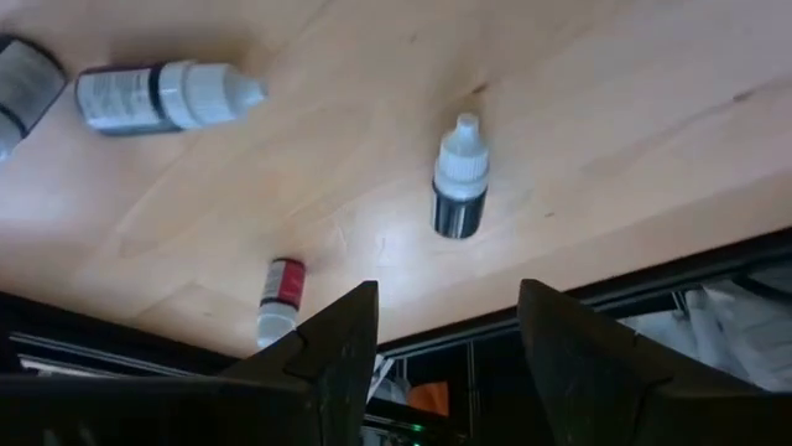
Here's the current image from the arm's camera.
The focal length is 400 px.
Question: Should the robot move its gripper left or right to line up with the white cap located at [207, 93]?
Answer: left

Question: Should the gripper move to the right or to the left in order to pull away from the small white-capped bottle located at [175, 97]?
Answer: right

